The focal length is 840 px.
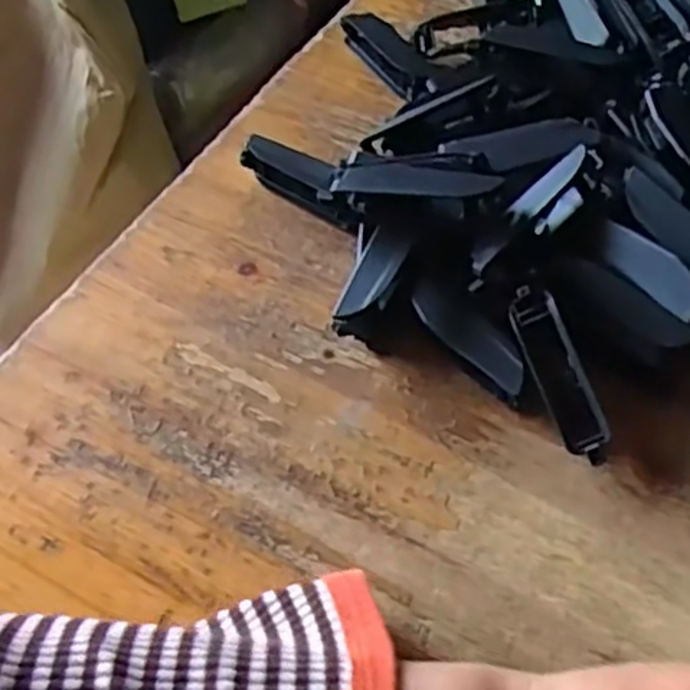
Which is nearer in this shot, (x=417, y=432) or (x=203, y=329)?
(x=417, y=432)

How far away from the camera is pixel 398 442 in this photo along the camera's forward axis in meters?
0.331

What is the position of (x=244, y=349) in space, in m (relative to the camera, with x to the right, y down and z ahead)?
(-0.043, 0.002, 0.365)

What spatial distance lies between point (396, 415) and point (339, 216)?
0.284ft

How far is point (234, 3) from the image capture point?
120.5 centimetres

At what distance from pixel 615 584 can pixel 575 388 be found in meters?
0.073

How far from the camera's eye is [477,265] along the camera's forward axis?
0.332 m

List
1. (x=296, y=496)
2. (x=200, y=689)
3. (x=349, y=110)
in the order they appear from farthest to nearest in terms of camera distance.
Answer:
(x=349, y=110) > (x=296, y=496) > (x=200, y=689)

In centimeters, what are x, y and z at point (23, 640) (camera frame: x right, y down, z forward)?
(-9.1, 8.4, 24.6)

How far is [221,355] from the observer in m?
0.365

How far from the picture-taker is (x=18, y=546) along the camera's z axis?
326mm

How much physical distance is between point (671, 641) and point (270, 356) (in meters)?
0.191

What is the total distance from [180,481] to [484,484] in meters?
0.118

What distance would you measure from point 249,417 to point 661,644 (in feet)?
0.578

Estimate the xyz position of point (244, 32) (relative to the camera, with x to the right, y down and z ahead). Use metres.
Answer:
(-0.147, -0.459, 1.244)

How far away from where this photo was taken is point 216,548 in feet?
1.040

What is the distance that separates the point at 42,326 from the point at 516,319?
0.692 feet

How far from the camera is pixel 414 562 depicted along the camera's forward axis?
30.5 cm

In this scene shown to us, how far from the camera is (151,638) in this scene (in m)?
0.251

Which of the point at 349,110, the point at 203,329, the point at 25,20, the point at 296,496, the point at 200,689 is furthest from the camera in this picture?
the point at 25,20

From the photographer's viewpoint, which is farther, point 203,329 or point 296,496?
point 203,329

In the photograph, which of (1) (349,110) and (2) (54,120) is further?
(2) (54,120)

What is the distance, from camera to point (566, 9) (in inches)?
15.96
